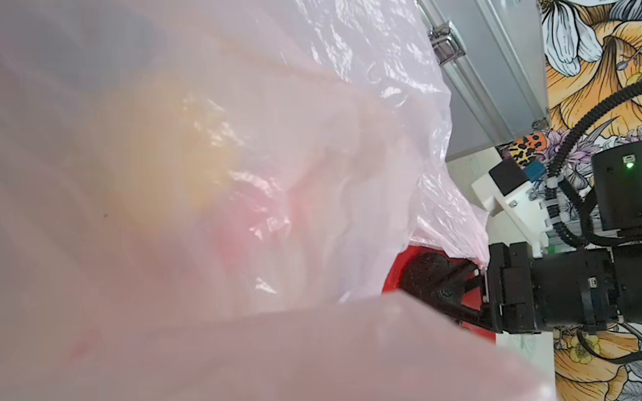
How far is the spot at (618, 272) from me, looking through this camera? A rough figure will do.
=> 29 cm
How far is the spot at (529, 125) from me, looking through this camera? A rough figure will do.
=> 35 cm
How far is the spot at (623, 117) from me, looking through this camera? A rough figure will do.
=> 67 cm
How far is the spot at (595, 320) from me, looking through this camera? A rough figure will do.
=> 30 cm
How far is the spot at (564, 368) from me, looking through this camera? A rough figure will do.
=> 79 cm
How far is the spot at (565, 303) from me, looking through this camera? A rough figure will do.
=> 31 cm
